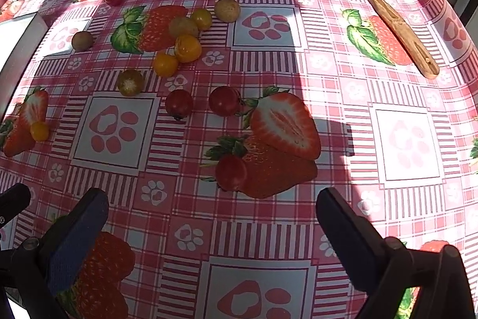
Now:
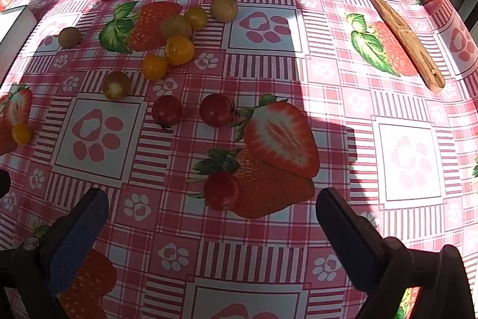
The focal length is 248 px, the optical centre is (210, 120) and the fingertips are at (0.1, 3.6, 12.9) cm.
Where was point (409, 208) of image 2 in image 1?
[408, 188]
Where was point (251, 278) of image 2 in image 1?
[262, 254]
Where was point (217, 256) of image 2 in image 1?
[230, 234]
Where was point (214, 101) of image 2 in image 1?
[222, 93]
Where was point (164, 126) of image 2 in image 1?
[177, 117]
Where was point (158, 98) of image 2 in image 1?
[170, 93]
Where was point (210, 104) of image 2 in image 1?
[218, 96]
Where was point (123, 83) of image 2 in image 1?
[137, 80]
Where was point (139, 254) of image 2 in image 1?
[156, 236]
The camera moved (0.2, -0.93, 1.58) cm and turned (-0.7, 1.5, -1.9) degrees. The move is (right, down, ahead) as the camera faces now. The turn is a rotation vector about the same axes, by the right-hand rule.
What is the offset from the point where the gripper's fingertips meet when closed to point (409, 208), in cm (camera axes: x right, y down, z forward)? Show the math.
Same point in image 1: (408, 188)
Lens distortion: too large to triangulate
Depth ~ 12.9 cm
Right of the camera ~ 14.5 cm
Down from the camera ~ 6.5 cm
From the fingertips = (right, down, depth) - fingertips = (14.5, 6.5, 12.9) - (0.1, 3.6, 12.9) = (14.4, 2.9, 0.0) cm
If I closed now, would that point be between the fingertips? no
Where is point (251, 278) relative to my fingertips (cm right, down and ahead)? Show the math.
Same point in image 1: (262, 254)
Lens distortion: too large to triangulate
Depth ~ 12.5 cm
Right of the camera ~ 2.4 cm
Down from the camera ~ 9.5 cm
From the fingertips = (right, down, depth) - fingertips = (2.4, 9.5, 12.5) - (0.1, 3.6, 12.9) = (2.3, 5.9, -0.4) cm
If I closed now, would that point be between the fingertips? no
